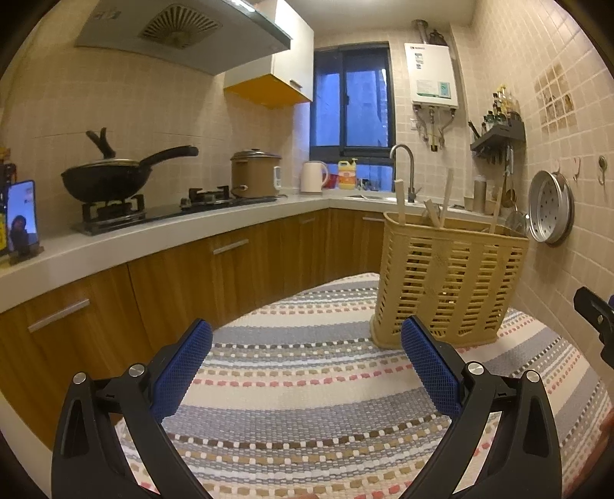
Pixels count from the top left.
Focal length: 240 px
### Find a striped woven mat. Give the pixel, then the depth in cm.
<307, 384>, 20.6 cm

### Point to a wok.
<111, 180>

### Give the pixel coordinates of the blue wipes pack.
Not in the image.

### Can you measure the spot at <451, 247> to the spot at <219, 284>? I need it in cm.
56.4

### Do you see a beige slatted utensil basket anywhere?
Yes.

### depth from camera for the white counter at <153, 238>
I need it in cm.
39.0

